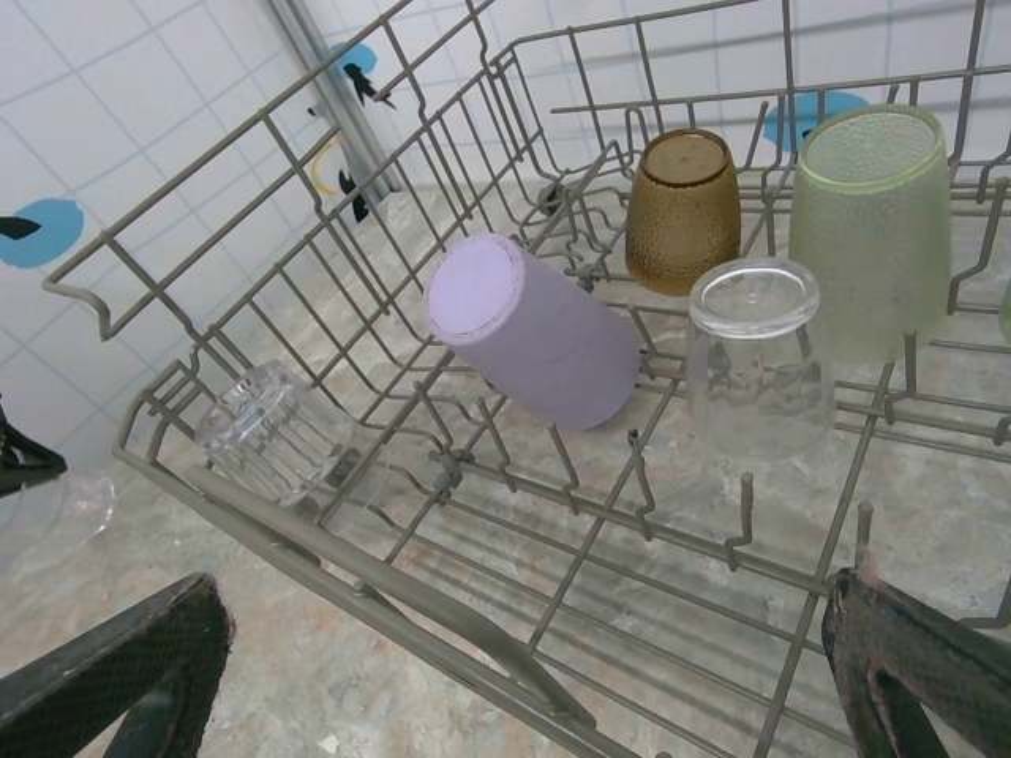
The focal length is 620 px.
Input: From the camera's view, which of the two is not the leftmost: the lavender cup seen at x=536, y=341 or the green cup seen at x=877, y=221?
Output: The green cup
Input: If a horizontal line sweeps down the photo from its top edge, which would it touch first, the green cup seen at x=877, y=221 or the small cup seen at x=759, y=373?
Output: The green cup
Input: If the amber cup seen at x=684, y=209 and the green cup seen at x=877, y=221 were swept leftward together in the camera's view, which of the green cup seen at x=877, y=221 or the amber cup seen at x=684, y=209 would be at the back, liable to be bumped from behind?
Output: The green cup
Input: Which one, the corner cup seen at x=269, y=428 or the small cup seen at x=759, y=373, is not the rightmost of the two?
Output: The corner cup
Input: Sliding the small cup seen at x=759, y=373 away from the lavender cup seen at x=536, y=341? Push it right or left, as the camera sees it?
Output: Right
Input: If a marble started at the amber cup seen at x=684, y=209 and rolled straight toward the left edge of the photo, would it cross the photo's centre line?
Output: Yes
